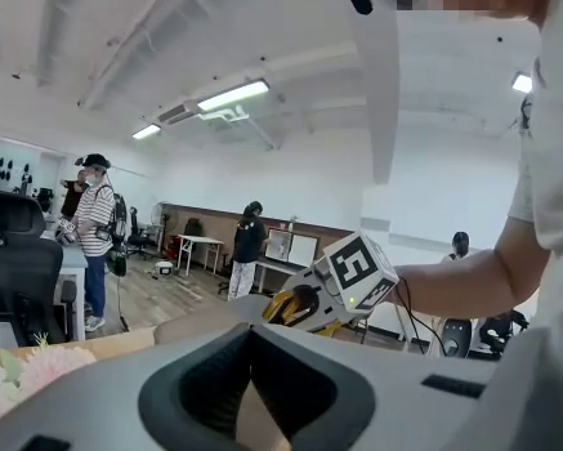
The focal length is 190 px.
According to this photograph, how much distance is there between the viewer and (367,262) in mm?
227

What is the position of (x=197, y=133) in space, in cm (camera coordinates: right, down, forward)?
(-186.5, -216.3, 397.7)

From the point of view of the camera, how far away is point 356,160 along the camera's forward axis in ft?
9.938

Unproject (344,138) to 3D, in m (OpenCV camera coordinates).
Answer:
(1.084, -1.443, 3.127)

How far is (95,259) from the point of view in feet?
3.878

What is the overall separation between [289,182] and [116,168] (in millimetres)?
4306

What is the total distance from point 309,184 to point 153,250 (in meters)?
4.313

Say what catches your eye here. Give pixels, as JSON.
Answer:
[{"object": "office chair", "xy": [4, 266]}]

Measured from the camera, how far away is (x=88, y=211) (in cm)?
113.5

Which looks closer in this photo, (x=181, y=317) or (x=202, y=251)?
(x=181, y=317)

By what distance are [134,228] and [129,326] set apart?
9.192 ft

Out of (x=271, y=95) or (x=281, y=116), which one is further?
(x=281, y=116)

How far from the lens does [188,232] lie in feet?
13.941

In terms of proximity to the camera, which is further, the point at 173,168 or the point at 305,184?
the point at 173,168

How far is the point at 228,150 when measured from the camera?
409.8 centimetres

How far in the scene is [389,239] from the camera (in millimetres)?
2721

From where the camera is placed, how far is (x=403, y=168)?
8.791 ft

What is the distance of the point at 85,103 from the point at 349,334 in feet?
22.098
